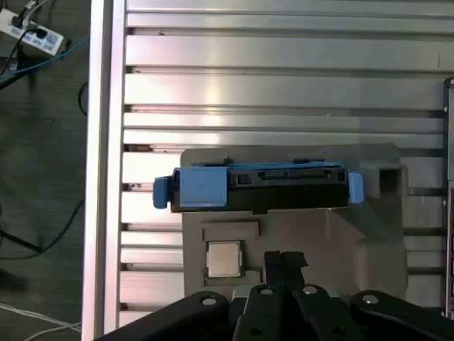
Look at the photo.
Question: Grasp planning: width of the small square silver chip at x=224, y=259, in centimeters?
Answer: Maybe 3.7cm.

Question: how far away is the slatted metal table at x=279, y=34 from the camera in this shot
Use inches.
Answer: Somewhere near 14.2in.

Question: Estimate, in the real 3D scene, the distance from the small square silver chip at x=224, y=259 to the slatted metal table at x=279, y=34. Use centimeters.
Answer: approx 23.0cm

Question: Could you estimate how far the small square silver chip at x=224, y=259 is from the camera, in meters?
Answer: The small square silver chip at x=224, y=259 sits about 0.331m away.

